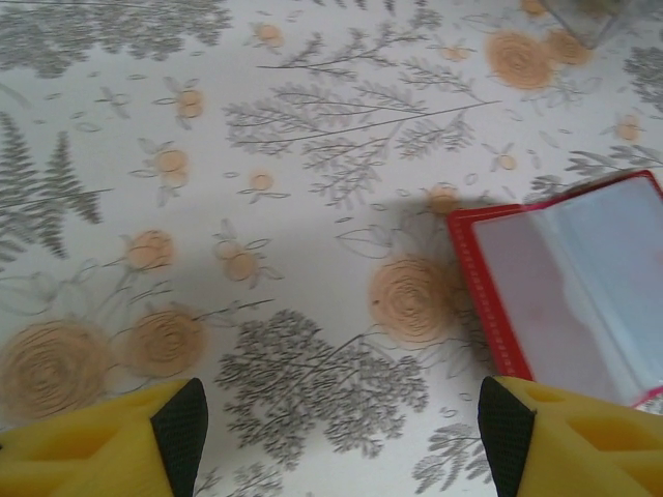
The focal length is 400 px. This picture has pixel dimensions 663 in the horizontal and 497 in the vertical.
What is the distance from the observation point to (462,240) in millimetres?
160

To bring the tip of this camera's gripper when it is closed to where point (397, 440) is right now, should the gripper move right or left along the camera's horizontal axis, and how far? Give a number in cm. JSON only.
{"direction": "right", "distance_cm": 2.3}

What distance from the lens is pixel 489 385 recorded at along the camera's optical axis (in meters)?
0.087

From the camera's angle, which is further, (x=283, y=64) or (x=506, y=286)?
(x=283, y=64)

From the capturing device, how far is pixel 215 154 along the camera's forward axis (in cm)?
19.2

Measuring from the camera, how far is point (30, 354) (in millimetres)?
151

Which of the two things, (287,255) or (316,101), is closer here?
(287,255)

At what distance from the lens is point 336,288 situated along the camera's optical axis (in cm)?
17.9

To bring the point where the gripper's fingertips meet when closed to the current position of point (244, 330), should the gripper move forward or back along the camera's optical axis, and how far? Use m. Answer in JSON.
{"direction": "forward", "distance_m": 0.073}

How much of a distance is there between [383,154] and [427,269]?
0.064 m

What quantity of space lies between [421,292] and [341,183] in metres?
0.065

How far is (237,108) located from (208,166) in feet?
0.119

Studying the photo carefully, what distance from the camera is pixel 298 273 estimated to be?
179mm

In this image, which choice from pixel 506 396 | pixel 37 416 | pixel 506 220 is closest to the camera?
pixel 506 396

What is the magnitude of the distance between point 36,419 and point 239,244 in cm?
9.8

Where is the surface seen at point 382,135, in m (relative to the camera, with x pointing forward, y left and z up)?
(0.212, -0.025, 0.060)

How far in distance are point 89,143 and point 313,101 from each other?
0.357ft

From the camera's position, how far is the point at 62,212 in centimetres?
17.1

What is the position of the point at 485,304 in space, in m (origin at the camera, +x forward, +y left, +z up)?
(0.154, -0.058, -0.021)

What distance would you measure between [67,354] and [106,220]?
0.186 ft

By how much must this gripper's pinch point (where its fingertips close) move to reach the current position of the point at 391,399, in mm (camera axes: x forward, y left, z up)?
(73, -21, -28)

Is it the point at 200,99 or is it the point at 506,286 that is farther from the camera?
the point at 200,99

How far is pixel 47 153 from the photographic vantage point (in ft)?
0.584

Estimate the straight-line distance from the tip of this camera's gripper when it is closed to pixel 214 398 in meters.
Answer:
0.083

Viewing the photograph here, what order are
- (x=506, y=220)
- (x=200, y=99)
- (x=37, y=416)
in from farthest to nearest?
(x=200, y=99) > (x=506, y=220) > (x=37, y=416)

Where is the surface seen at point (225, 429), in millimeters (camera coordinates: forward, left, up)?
(153, 42, -69)

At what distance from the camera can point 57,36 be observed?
0.654 ft
